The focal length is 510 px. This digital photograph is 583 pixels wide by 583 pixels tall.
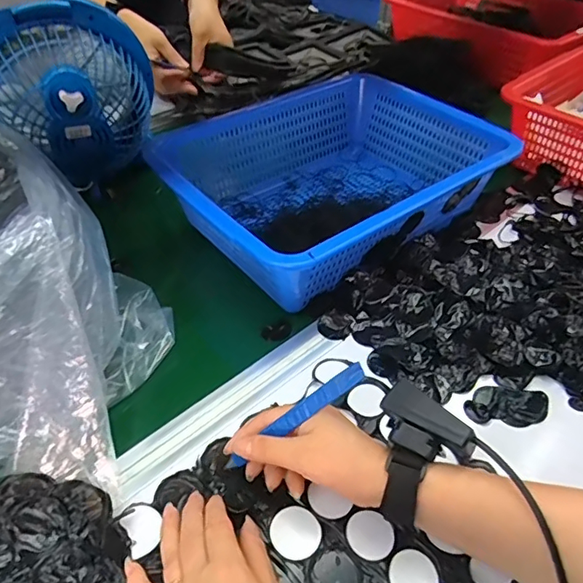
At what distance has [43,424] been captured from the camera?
38.4cm

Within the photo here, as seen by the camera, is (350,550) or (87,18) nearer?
(350,550)

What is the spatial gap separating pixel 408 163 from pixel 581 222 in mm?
242

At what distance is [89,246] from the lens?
43.5 cm

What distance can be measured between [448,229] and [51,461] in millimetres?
515

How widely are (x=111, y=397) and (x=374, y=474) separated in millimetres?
261

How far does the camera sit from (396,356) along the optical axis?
0.52 meters

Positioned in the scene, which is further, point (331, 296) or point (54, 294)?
point (331, 296)

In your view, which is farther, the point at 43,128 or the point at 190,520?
the point at 43,128

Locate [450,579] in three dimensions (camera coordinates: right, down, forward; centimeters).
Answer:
(11.7, 21.2, 37.6)

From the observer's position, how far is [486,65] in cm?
95.9

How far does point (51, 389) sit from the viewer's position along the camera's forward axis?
382 millimetres

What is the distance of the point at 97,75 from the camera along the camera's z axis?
1.999 feet

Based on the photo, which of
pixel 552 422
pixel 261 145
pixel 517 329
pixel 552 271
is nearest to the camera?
pixel 552 422

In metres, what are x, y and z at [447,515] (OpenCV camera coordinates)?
(0.108, 0.154, 0.353)

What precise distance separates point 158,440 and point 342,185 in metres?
0.45

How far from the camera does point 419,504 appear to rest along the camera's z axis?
1.183 feet

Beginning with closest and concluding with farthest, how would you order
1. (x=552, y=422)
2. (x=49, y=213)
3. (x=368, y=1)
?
(x=49, y=213) → (x=552, y=422) → (x=368, y=1)

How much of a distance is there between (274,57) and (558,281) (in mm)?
616

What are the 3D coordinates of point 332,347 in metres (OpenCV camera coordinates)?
(0.043, 0.058, 0.531)

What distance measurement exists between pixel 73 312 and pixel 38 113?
334mm

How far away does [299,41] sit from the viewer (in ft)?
3.31

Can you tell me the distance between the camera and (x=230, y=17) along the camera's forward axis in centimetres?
111.4
